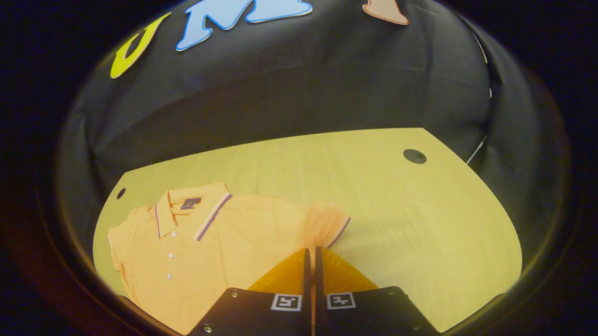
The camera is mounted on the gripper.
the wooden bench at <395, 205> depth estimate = 21 centimeters
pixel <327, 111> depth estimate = 39 centimeters
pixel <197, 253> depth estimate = 17 centimeters
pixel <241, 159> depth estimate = 35 centimeters
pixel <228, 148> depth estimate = 40 centimeters
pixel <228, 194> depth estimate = 26 centimeters
